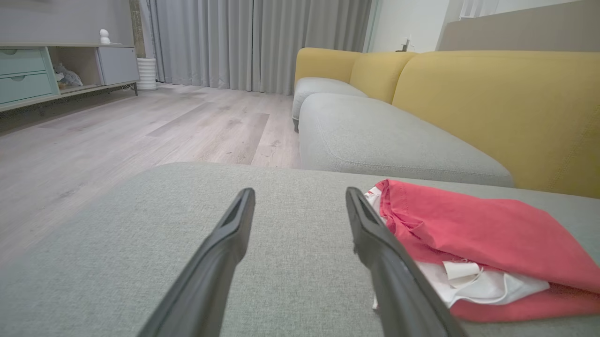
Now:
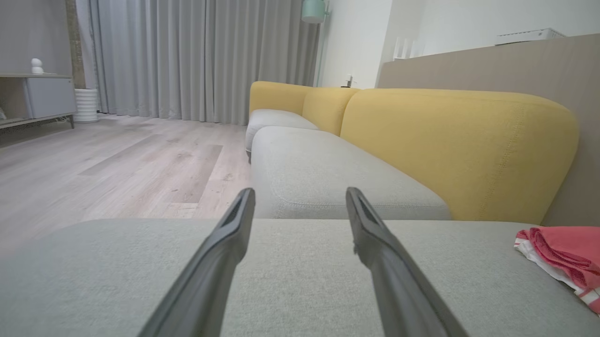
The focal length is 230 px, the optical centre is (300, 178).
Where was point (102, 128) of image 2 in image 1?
[161, 96]
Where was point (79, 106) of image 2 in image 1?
[141, 74]
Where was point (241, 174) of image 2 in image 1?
[287, 141]
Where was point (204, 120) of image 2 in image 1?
[251, 90]
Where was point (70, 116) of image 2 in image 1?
[134, 84]
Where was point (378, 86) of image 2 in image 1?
[439, 49]
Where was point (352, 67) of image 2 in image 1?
[409, 29]
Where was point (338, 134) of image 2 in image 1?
[390, 101]
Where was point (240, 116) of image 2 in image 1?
[285, 85]
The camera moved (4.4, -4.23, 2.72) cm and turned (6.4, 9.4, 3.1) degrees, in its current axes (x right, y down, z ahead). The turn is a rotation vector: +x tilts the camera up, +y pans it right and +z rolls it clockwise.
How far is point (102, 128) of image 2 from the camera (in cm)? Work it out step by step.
Match in image 1: (161, 96)
Lens distortion: small
Without the rotation = (161, 96) rotated by (-6.4, -9.4, -3.1) degrees = (105, 125)
Disparity in x = 105 - 102 = 3 px, too small to triangulate
Estimated depth ≈ 228.9 cm
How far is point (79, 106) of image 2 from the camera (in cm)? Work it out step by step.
Match in image 1: (141, 74)
Lens distortion: too large to triangulate
Estimated depth ≈ 227.6 cm
